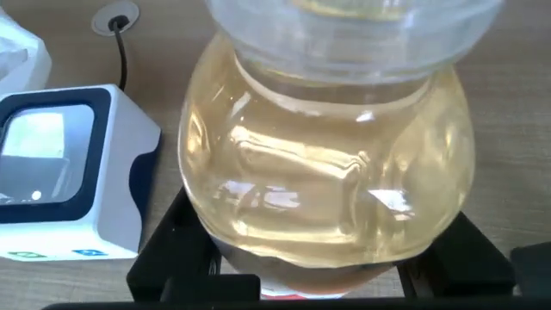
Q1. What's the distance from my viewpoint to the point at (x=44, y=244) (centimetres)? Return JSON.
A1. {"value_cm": 17}

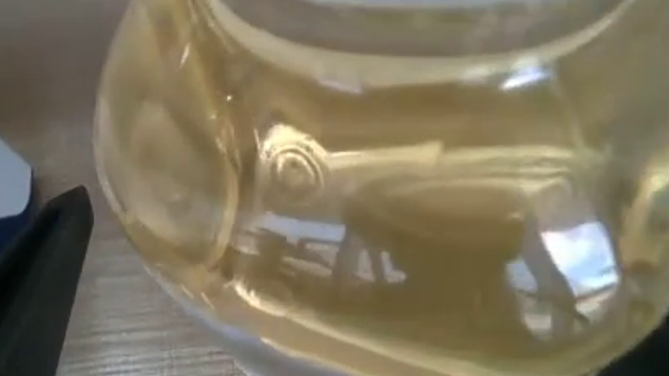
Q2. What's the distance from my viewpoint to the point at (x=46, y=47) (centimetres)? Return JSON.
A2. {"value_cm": 25}

